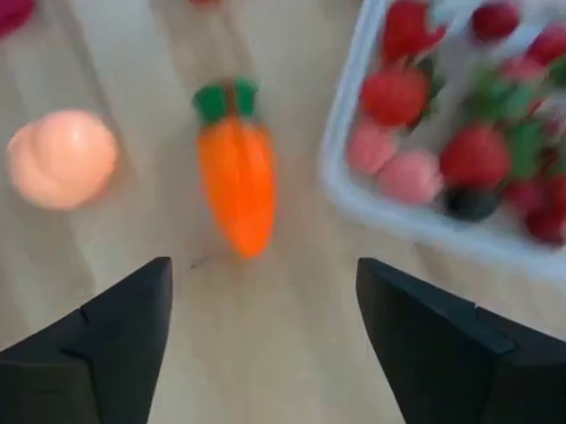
[request] Between the strawberry near x=475, y=161 and the round peach-colored fruit near x=63, y=152, which has the smaller pixel column number, counting from the image's left edge: the round peach-colored fruit near x=63, y=152 or the strawberry near x=475, y=161?
[reply] the round peach-colored fruit
[request] If crop_x is updated from the round peach-colored fruit near x=63, y=152's center x to the strawberry near x=475, y=161's center x, does the crop move toward the left or right?
[reply] right
